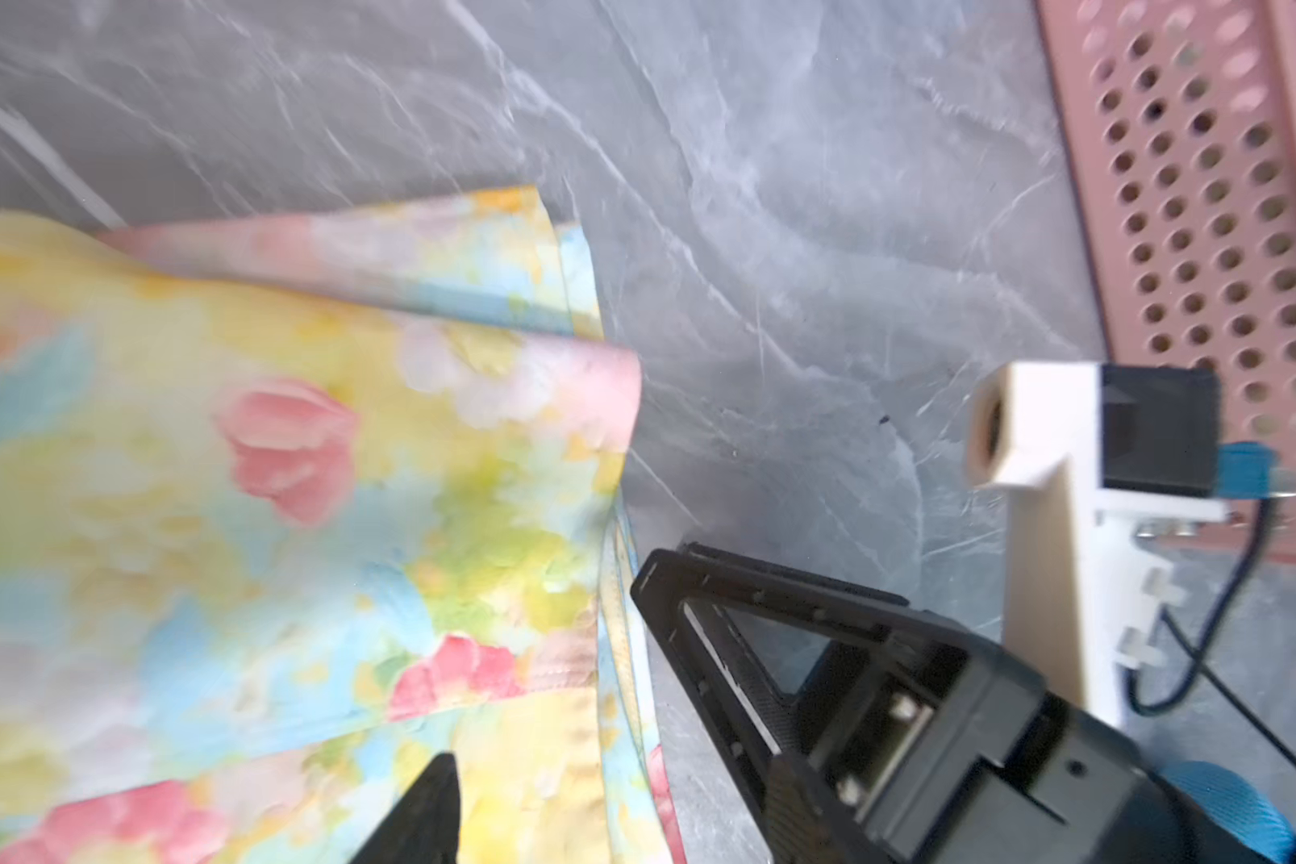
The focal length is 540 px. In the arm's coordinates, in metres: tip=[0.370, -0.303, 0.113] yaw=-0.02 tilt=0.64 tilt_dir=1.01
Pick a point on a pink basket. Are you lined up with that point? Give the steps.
Pink basket: at (1206, 209)
Spot straight below the gripper: (528, 661)
Gap right in the picture ≈ 0.313 m
Gap up in the picture ≈ 0.176 m
Picture right, in the arm's axes = (cos(yaw), sin(yaw)) = (cos(-0.02), sin(-0.02)) = (1.000, -0.020)
Picture up, in the arm's axes = (-sin(yaw), cos(yaw)) = (0.020, 1.000)
Move = gap right · picture right + gap up · picture up = 0.313 · (1.000, -0.020) + 0.176 · (0.020, 1.000) = (0.317, 0.170) m
New position = tip + move = (0.370, -0.303) + (0.317, 0.170) = (0.687, -0.133) m
Length of the move = √(0.317² + 0.170²) = 0.360 m
Lined up (within 0.02 m)? 0.360 ≥ 0.02, so no
